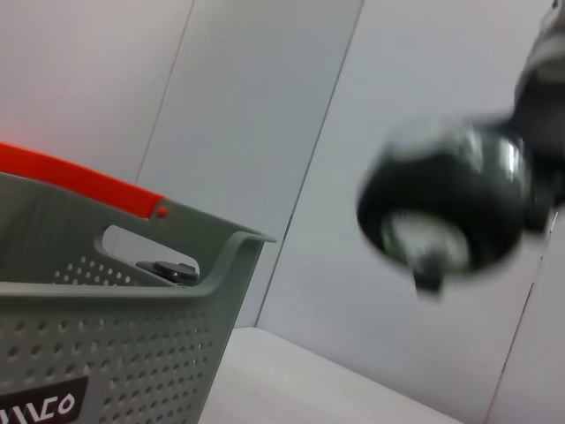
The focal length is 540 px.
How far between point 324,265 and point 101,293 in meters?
0.683

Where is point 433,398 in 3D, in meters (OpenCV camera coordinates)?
(0.236, 0.276, 0.815)

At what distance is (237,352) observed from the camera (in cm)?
73.6

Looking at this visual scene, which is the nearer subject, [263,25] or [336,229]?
[263,25]

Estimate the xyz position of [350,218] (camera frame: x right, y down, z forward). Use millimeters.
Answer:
(122, 5, 883)

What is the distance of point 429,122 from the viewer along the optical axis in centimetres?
85.2

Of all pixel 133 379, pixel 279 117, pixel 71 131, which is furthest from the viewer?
pixel 279 117

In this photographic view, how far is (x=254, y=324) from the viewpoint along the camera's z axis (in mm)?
918

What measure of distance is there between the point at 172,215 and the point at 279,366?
0.379 meters

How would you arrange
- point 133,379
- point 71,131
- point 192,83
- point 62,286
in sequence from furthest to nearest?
point 192,83, point 71,131, point 133,379, point 62,286

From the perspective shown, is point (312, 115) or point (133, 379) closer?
point (133, 379)

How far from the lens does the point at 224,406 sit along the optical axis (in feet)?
1.783

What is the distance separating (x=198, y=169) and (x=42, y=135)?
0.225m

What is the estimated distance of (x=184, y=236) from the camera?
1.391 feet

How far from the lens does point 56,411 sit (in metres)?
0.234

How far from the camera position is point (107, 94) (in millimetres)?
523

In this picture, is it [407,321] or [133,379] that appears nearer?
[133,379]

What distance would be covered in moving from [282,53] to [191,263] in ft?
1.046

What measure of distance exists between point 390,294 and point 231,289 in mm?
566

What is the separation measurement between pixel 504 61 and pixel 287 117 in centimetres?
33.8

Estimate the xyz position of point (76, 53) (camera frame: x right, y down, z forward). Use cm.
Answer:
(-17.8, -14.4, 48.1)

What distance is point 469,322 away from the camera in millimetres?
808

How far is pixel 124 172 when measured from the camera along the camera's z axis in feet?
1.882
